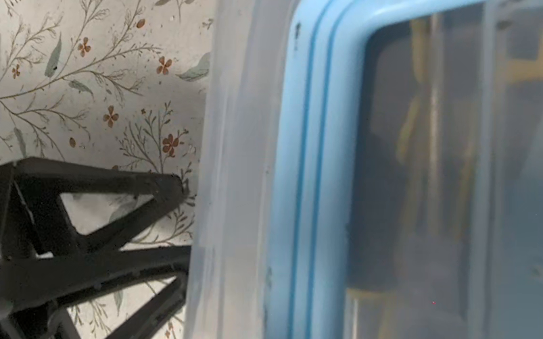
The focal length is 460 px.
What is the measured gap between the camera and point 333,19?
112mm

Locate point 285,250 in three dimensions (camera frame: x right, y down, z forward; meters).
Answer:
(0.002, 0.019, 0.122)

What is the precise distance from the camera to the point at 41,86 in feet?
1.120

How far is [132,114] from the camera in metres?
0.297

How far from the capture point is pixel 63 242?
0.216 metres

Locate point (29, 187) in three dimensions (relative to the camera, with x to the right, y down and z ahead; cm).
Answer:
(-11.4, 0.8, 19.9)

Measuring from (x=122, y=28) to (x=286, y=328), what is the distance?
0.252 meters

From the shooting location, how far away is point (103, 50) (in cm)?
31.3

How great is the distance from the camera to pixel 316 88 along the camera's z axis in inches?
4.60

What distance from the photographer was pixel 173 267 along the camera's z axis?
0.581ft

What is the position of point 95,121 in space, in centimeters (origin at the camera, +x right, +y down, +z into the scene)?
(-12.8, -3.3, 31.2)

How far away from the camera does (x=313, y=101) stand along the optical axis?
0.117 meters

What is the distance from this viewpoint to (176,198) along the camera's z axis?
0.228 m
